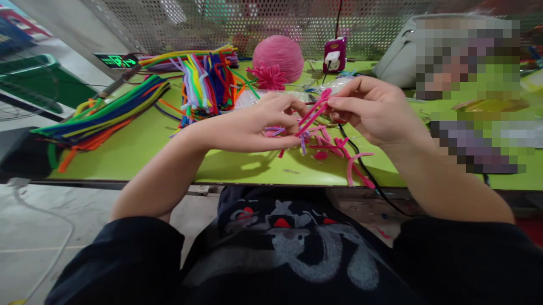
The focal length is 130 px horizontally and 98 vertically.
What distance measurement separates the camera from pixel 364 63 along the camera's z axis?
47.9cm

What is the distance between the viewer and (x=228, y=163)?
0.256 metres

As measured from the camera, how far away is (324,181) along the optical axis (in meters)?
0.230

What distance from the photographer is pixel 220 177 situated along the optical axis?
0.244 meters

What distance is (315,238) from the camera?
7.24 inches

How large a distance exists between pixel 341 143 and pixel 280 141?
184 mm

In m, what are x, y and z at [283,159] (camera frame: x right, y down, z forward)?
(0.019, 0.016, 0.257)

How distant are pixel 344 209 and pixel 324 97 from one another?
1079 mm

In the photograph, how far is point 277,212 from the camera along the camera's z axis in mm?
272

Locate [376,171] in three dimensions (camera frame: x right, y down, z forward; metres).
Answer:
(0.185, 0.043, 0.240)

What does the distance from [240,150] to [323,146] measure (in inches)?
7.57

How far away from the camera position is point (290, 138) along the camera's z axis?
15.5cm

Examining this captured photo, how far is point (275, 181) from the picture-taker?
9.20 inches

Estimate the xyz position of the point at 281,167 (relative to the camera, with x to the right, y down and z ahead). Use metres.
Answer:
(0.013, 0.035, 0.246)

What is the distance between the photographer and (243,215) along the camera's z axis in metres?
0.266

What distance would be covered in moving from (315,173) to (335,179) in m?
0.036

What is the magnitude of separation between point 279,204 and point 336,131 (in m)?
0.254

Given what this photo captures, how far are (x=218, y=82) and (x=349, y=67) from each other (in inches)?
17.97
